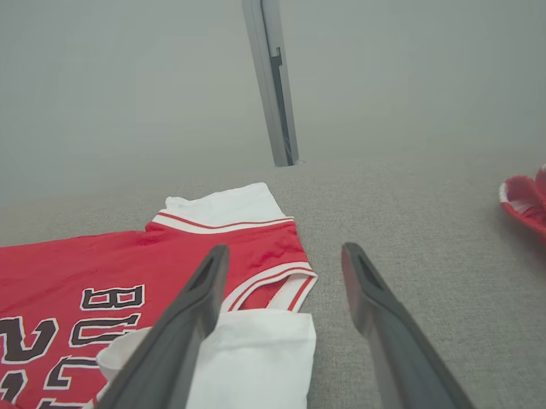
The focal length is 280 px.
Operator: The spot at pixel (207, 281) or the spot at pixel (266, 150): which one is farther away from the camera?
Robot: spot at pixel (266, 150)
Operator: What depth would a depth sensor at the camera report for the spot at pixel (521, 336) in m?
Robot: 0.163
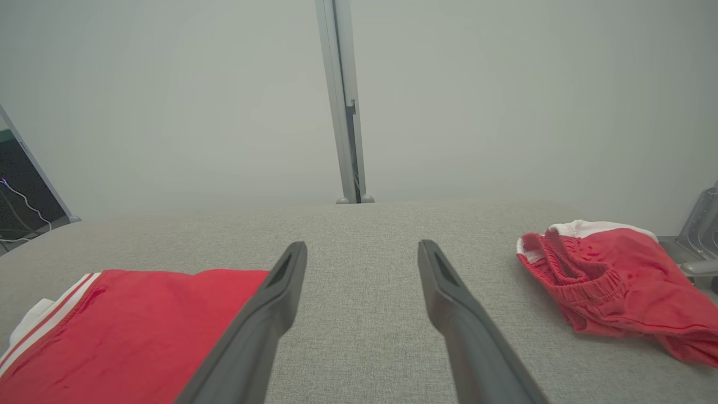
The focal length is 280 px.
Operator: The spot at pixel (239, 94) or the spot at pixel (454, 345): which one is farther away from the camera?
Robot: spot at pixel (239, 94)
Operator: What depth would a depth sensor at the camera report for the spot at pixel (532, 90) in m?
Robot: 0.627
